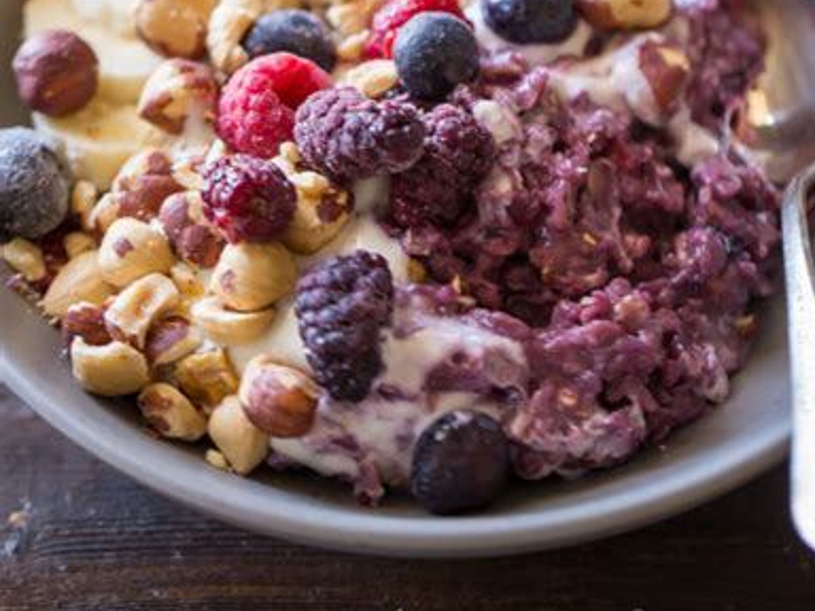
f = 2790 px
Input: Tell me the distance between the blueberry at (459,463) and the silver spoon at (792,162). [mm] Tell me briefly.
Output: ~77 millimeters
Input: What's the distance from my viewpoint to the silver spoon at (792,162) (mm)? Tell me briefly.
Output: Roughly 440 millimeters from the viewpoint.
Input: Is the separation between the blueberry at (459,463) and the camera under 210 millimeters? Return a boolean.
Output: false
Input: Give the depth of the point at (510,469) relative to the camera. [mm] Tell me briefly.
Output: 410 millimeters from the camera.
Input: how far between the point at (510,469) and the point at (400,359)
[mm] Tell me briefly.
Output: About 24 millimeters.
Input: If you measured straight from the point at (714,141) to the point at (635,433) with a ruler, what would you get (mm)? Tell me briefly.
Output: Roughly 54 millimeters.
Input: What's the range from the camera to the point at (635,433) (mm)? Tell me briefly.
Output: Looks like 409 millimeters.
